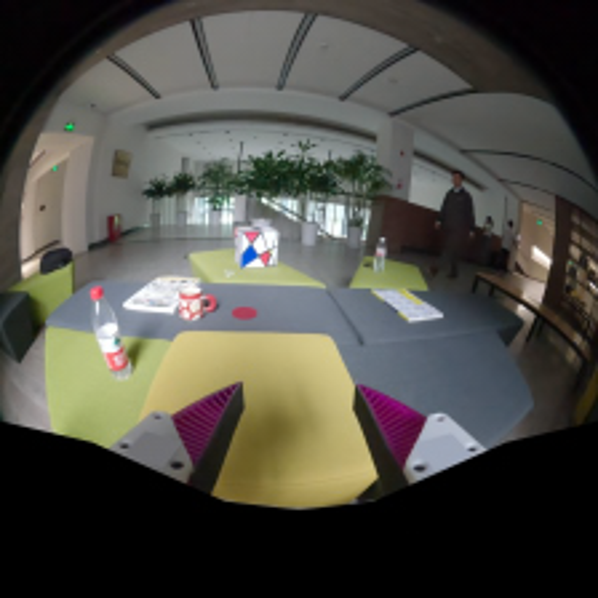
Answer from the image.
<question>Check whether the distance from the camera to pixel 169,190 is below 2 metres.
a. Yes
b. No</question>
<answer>b</answer>
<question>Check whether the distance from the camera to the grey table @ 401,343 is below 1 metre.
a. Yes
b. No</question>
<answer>a</answer>
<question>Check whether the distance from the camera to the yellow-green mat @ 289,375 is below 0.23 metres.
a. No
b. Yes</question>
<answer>a</answer>
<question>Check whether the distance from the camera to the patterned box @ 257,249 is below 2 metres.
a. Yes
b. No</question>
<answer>a</answer>
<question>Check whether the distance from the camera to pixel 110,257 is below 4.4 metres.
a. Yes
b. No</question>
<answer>a</answer>
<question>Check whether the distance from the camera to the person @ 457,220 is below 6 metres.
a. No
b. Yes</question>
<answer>b</answer>
